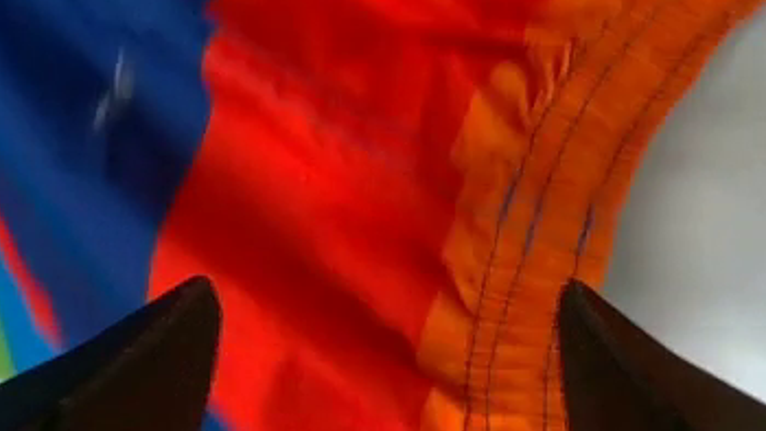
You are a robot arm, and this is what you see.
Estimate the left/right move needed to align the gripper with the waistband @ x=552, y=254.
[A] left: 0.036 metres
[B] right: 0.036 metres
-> [B] right: 0.036 metres
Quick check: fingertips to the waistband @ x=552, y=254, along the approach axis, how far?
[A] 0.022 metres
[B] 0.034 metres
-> [B] 0.034 metres
